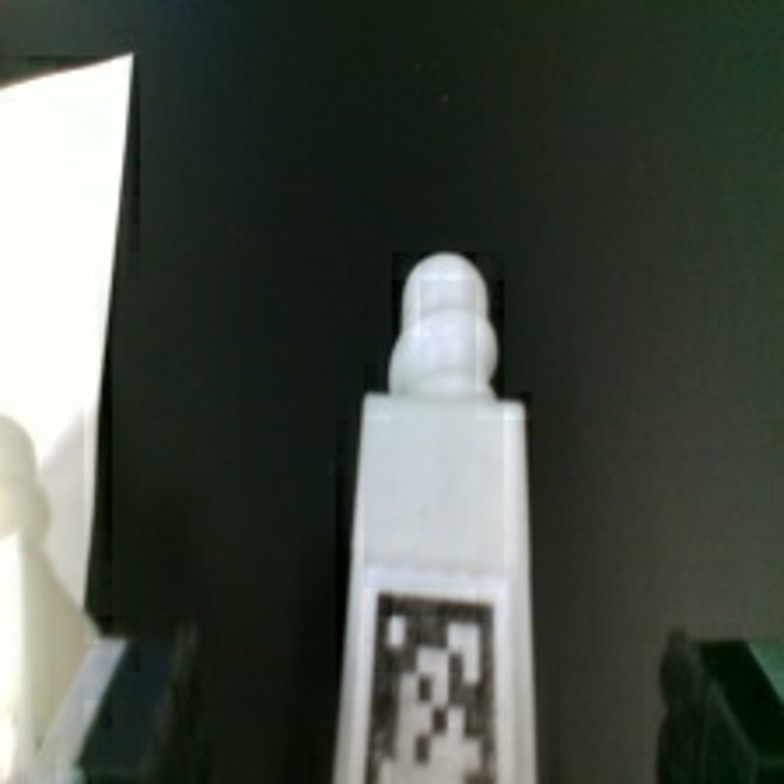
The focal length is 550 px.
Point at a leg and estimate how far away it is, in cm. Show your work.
Pixel: (442, 526)
Edges: (355, 518), (526, 518)
Apparent span = 526 − 355 = 171 px
Actual span ≈ 2.9 cm
Depth = focal length × actual span ÷ apparent span = 550 × 2.9 ÷ 171 = 9.3 cm
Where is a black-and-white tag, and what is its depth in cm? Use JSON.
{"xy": [435, 694], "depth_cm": 8.4}
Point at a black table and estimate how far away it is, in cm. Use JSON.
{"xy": [596, 211], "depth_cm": 15.8}
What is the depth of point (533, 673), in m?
0.116
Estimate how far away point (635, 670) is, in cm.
11.6
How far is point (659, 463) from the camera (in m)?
0.131
